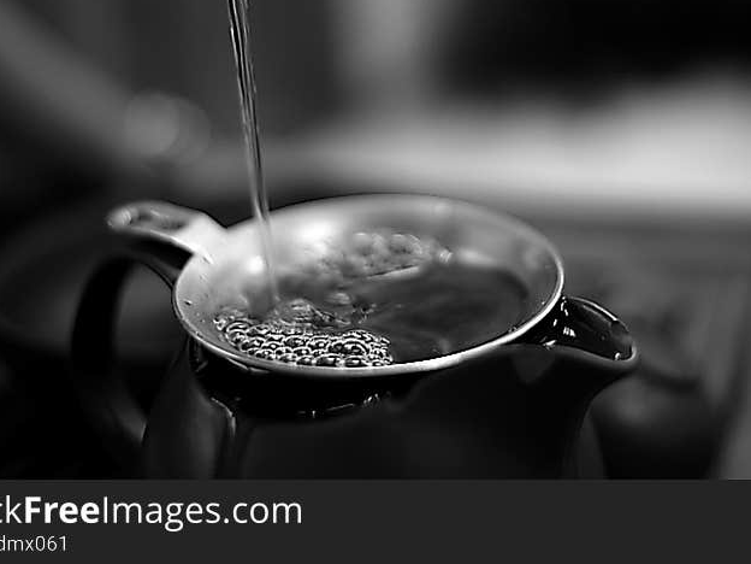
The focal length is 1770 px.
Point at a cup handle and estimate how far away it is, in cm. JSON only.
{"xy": [101, 315], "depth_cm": 40.5}
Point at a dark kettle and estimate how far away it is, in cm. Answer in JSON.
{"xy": [346, 406], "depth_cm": 35.9}
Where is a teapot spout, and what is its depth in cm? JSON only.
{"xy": [587, 340], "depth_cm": 36.9}
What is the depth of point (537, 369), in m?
0.362
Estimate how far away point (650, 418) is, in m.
0.416
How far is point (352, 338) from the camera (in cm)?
37.7
